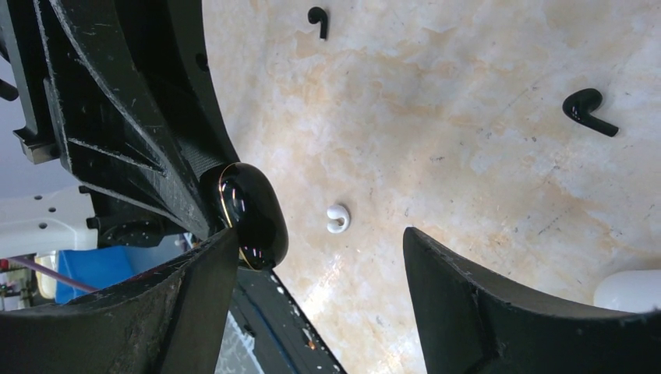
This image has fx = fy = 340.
<question>Which of the spot at pixel (46, 270) or the spot at pixel (639, 21) is the shorter distance from the camera?</question>
<answer>the spot at pixel (639, 21)</answer>
<question>depth from camera for the spot at pixel (219, 45)</question>
<answer>46.2 centimetres</answer>
<question>What is the distance between the spot at pixel (639, 21) and the spot at pixel (97, 302), measured point to point?</question>
<answer>26.4 centimetres</answer>
